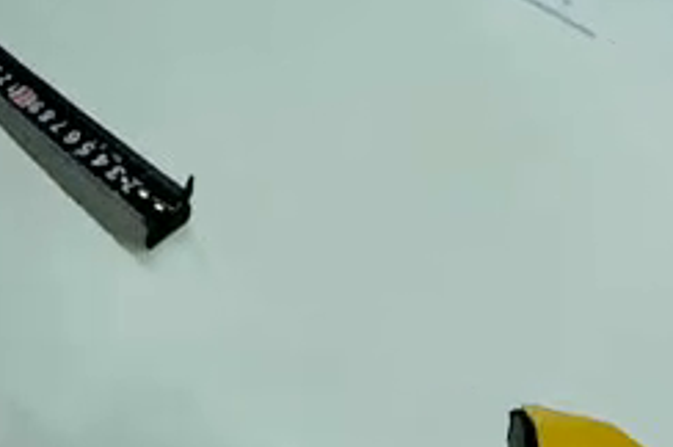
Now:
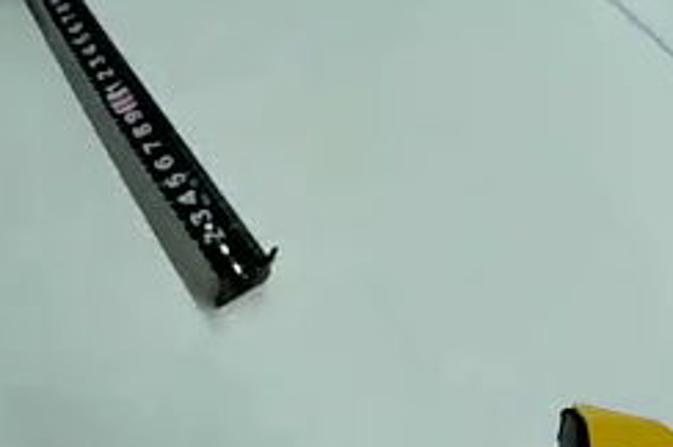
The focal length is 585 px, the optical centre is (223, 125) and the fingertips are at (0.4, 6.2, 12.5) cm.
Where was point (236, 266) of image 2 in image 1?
[158, 205]
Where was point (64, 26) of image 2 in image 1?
out of view
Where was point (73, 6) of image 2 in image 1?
out of view
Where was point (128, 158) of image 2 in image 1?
[37, 141]
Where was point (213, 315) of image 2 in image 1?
[144, 256]
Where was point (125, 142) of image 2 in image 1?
[33, 128]
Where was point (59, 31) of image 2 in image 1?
out of view
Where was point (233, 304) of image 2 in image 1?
[162, 244]
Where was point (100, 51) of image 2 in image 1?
out of view
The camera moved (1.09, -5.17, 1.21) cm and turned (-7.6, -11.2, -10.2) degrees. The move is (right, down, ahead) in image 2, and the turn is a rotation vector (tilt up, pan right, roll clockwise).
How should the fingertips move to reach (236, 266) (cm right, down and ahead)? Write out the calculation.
Same point in image 1: (158, 205)
Lens distortion: small
With the camera's turn undone = (158, 205) rotated by (7.6, 11.2, 10.2) degrees = (266, 124)
Shift in y = 124 - 266 = -142 px
Pixels from centre = 124 - 125 = -1 px
Depth = (focal length × move down - pixels from centre × move ahead) / shift = (585 × (-5.17) - (-1) × 1.21) / (-142) = (-3024.45 - (-1.21)) / (-142) = -3023.24 / (-142) = 21.3 cm
Right of the camera ≈ 0.5 cm
Down from the camera ≈ 5.3 cm
From the fingertips = (right, down, depth) - fingertips = (0.5, 5.3, 21.3) - (0.4, 6.2, 12.5) = (0.1, -0.9, 8.8) cm
Between the fingers? no
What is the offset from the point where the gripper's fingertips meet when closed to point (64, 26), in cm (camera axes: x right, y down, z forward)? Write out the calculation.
Same point in image 1: out of view, so can't triangulate
Depth by eye ≈ 29.4 cm
Right of the camera ≈ -8.3 cm
Down from the camera ≈ -5.2 cm
From the fingertips = (right, down, depth) - fingertips = (-8.3, -5.2, 29.4) - (0.4, 6.2, 12.5) = (-8.7, -11.4, 16.9) cm
Between the fingers? no
